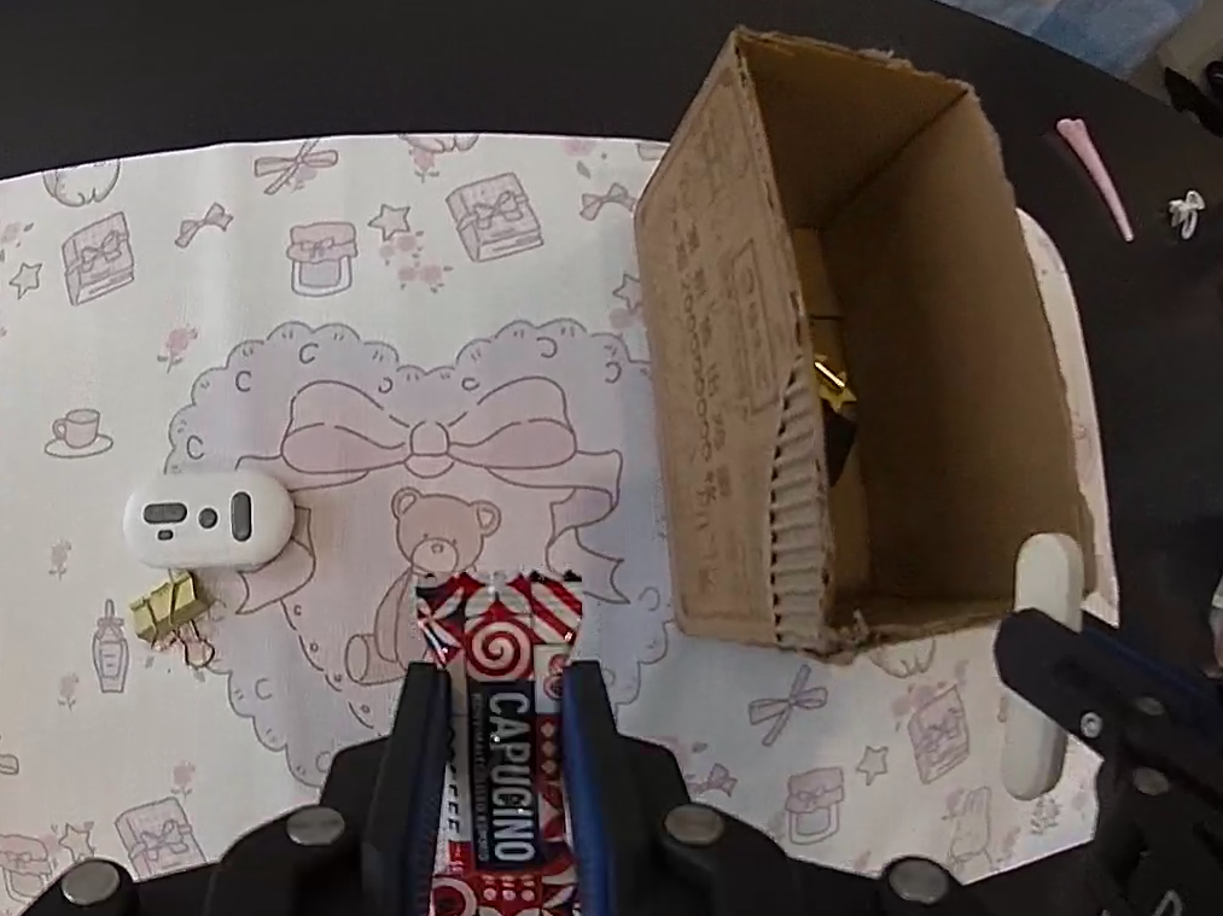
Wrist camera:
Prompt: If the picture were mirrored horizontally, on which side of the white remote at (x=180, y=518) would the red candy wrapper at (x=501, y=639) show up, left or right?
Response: Left.

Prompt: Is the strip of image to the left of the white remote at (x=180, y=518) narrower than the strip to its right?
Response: Yes.

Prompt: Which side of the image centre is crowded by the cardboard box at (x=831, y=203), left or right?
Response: Right.

